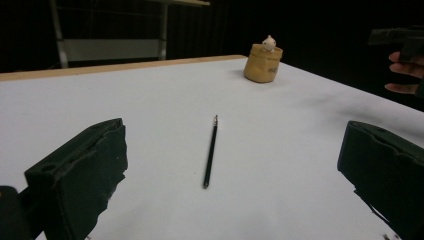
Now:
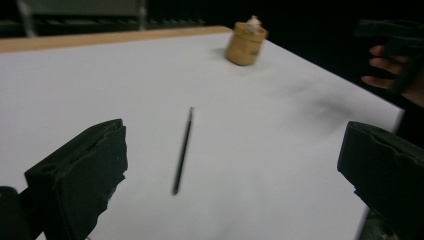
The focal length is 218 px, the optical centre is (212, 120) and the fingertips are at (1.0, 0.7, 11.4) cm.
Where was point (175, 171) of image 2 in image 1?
[205, 168]
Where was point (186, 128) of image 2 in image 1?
[212, 132]
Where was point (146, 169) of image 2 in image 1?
[174, 166]
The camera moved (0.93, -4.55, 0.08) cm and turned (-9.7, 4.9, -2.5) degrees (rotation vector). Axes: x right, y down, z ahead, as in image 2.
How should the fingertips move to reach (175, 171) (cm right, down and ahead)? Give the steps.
Same point in image 1: (205, 168)
Lens distortion: small
Corrected for the turn = (205, 168) rotated by (9.7, -4.9, 2.5) degrees = (185, 130)
Disparity in y = 130 - 171 = -41 px
Pixels from centre = 130 - 120 = 10 px
Depth = (focal length · move down - pixels from centre · move ahead) / disparity = (218 · (-4.55) - 10 · 0.08) / (-41) = (-991.9 - 0.8) / (-41) = -992.7 / (-41) = 24.2 cm
Right of the camera = (x - centre x) · depth / focal length = (175 - 212) · 24.2 / 218 = -4.1 cm
Down from the camera = (y - centre y) · depth / focal length = (171 - 120) · 24.2 / 218 = 5.7 cm
From the fingertips = (right, down, depth) - fingertips = (-4.1, 5.7, 24.2) - (1.0, 0.7, 11.4) = (-5.1, 5.0, 12.8) cm
Between the fingers? no
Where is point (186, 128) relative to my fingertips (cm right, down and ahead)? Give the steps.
Same point in image 1: (212, 132)
Lens distortion: small
Corrected for the turn = (212, 132) rotated by (9.7, -4.9, 2.5) degrees = (194, 95)
Disparity in y = 95 - 128 = -33 px
Pixels from centre = 95 - 120 = -25 px
Depth = (focal length · move down - pixels from centre · move ahead) / disparity = (218 · (-4.55) - (-25) · 0.08) / (-33) = (-991.9 - (-2)) / (-33) = -989.9 / (-33) = 30.0 cm
Right of the camera = (x - centre x) · depth / focal length = (186 - 212) · 30.0 / 218 = -3.6 cm
Down from the camera = (y - centre y) · depth / focal length = (128 - 120) · 30.0 / 218 = 1.1 cm
From the fingertips = (right, down, depth) - fingertips = (-3.6, 1.1, 30.0) - (1.0, 0.7, 11.4) = (-4.6, 0.4, 18.6) cm
Between the fingers? no
